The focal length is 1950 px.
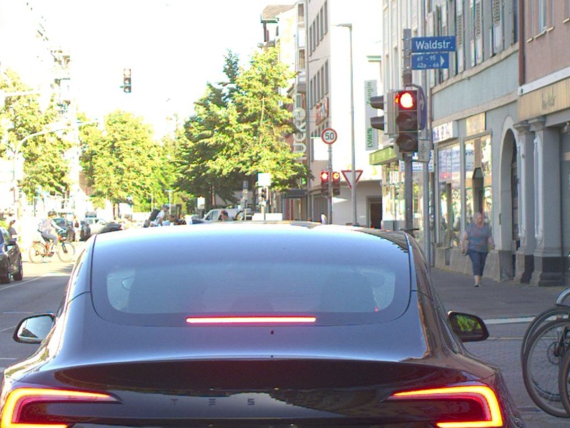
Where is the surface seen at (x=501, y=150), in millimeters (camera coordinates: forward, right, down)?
(45996, 5083, -1493)

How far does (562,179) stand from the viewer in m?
37.4

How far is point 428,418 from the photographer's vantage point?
5.85 metres

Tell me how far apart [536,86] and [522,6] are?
2730 mm

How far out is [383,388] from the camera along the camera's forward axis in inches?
228

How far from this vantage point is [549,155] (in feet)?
128

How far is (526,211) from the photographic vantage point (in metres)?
43.1

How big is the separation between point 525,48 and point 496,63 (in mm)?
4424

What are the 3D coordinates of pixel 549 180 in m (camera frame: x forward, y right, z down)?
(39.11, 5.26, -0.67)

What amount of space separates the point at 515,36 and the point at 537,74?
3.00 meters

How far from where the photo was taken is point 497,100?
46.0 meters

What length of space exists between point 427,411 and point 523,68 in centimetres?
3673

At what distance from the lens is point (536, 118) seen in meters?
40.5

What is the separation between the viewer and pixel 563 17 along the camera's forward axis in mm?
38047

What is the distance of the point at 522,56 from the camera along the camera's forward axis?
42.1 metres

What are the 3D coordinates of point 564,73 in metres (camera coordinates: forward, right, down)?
(37.21, 5.29, -2.65)
